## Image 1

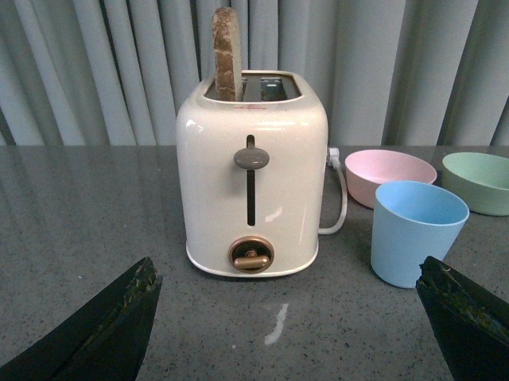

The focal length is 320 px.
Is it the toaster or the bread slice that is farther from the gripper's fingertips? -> The bread slice.
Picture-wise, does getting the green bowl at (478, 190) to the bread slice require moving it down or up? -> Up.
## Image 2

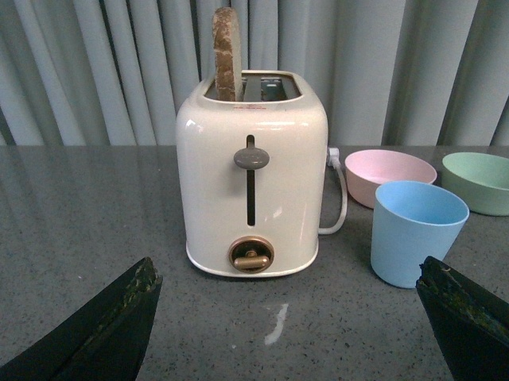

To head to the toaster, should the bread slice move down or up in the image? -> Down.
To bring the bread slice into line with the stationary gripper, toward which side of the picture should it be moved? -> Right.
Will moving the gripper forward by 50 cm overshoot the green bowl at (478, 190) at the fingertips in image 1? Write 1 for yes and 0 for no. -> 1
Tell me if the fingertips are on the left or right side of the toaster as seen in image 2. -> Right.
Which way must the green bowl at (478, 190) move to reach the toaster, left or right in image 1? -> Left.
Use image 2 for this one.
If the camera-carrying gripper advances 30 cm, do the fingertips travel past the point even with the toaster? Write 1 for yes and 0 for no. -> 1
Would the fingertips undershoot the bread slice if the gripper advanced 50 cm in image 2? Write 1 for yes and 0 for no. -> 0
